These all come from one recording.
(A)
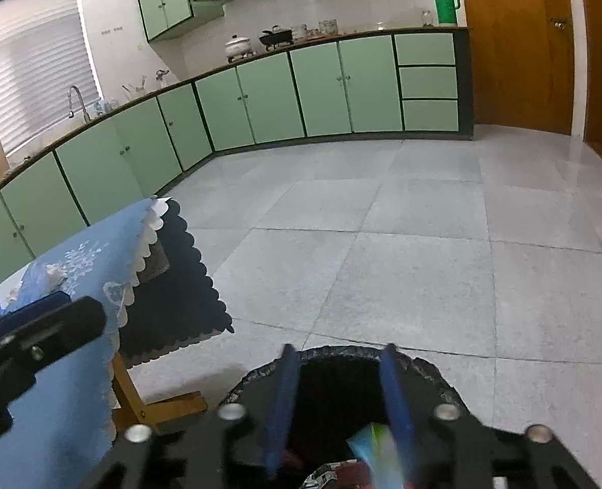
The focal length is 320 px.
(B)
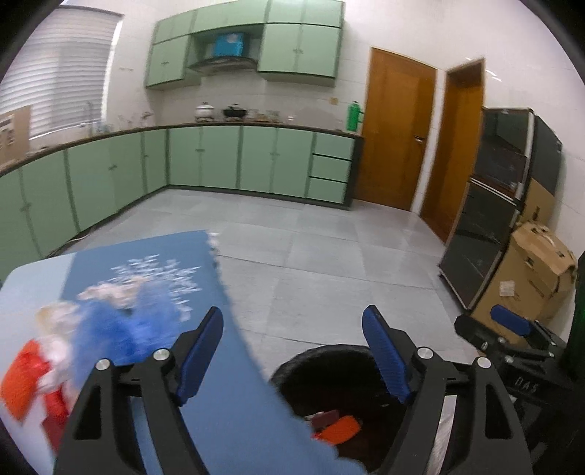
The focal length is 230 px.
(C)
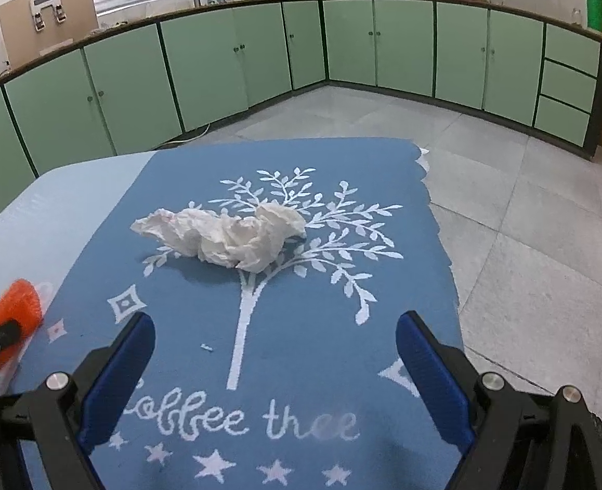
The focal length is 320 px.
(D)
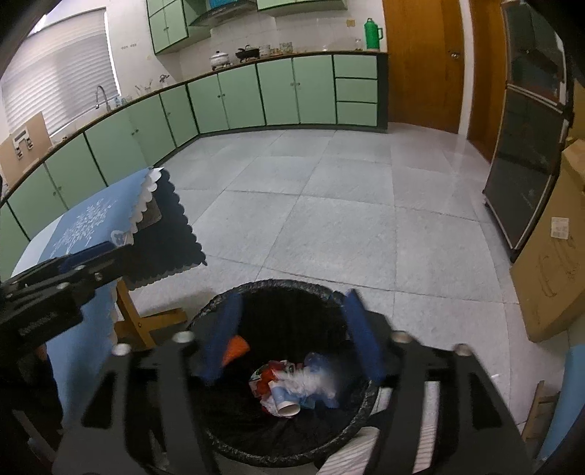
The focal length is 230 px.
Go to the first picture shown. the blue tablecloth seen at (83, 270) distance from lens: 34.3 centimetres
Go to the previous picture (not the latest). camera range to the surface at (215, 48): 153.3 centimetres
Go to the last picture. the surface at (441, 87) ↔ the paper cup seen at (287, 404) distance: 275.1 centimetres
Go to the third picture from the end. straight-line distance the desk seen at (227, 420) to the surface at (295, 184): 214.4 centimetres
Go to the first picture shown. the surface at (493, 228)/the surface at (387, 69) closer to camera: the surface at (493, 228)
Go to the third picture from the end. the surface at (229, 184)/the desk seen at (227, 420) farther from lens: the surface at (229, 184)
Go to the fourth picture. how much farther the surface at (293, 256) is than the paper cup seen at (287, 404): 48.5 centimetres
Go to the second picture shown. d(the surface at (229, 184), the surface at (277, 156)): 59.4 centimetres
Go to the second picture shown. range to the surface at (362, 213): 224.3 centimetres
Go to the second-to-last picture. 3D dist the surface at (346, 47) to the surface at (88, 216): 236.5 centimetres
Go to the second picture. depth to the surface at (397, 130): 217.3 centimetres
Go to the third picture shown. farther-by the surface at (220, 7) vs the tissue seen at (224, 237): 121.0 centimetres
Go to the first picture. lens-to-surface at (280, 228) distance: 131.0 centimetres
